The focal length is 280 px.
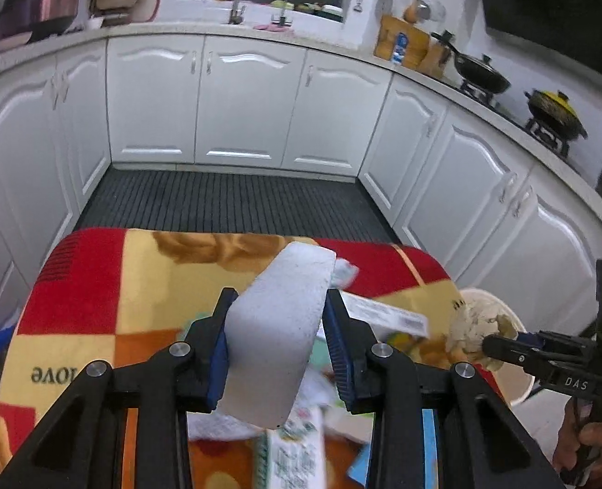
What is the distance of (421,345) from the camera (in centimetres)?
30.7

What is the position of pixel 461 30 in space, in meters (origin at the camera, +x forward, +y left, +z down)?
(1.137, -1.015, -1.261)

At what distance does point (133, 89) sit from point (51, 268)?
3.647 ft

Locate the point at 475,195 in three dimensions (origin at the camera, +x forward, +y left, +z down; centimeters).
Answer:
(83.2, -60.4, -16.0)

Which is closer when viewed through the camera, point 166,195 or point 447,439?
point 447,439

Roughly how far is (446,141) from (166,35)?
3.986 ft

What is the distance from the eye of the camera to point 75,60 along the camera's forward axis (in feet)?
1.867

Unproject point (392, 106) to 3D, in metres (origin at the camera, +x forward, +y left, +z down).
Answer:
(1.238, -0.467, -0.677)

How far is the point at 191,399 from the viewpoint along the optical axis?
6.2 cm

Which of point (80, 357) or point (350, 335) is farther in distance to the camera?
point (80, 357)

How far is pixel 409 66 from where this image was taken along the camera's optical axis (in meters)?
1.357

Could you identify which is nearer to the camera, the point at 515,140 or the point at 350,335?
the point at 350,335

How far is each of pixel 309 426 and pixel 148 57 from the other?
133.7 centimetres

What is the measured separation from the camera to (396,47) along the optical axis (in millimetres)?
1246

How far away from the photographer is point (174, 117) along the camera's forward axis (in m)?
1.125

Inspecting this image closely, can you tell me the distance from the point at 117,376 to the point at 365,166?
159.4 centimetres

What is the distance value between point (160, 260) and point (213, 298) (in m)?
0.085

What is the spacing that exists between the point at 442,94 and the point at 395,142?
0.385 m

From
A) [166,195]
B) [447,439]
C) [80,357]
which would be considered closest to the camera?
[447,439]

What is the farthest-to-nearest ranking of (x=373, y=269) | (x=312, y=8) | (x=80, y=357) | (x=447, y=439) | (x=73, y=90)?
(x=312, y=8), (x=73, y=90), (x=373, y=269), (x=80, y=357), (x=447, y=439)

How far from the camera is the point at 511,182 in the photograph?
67.8 centimetres

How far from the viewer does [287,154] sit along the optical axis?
142.7cm

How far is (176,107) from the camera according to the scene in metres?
1.093
